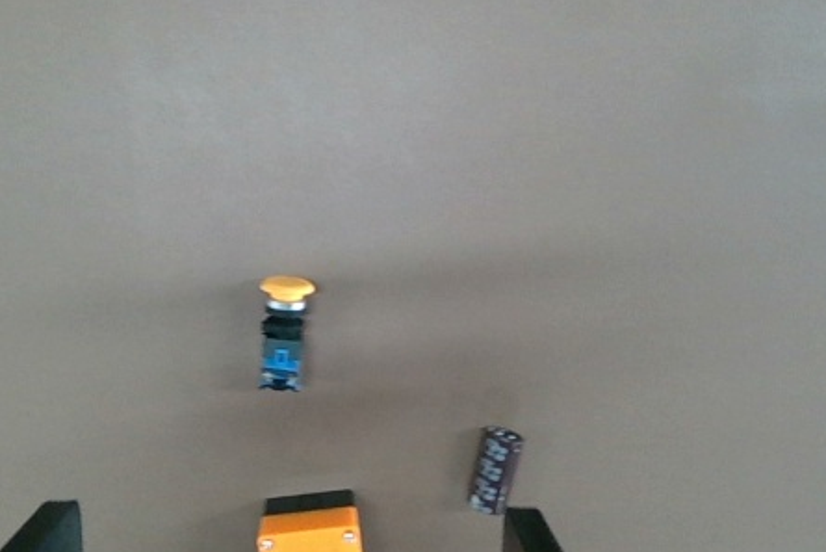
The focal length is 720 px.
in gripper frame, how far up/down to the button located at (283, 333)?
down 0.034m
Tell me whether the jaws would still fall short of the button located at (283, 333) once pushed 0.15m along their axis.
yes
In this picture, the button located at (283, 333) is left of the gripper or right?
left
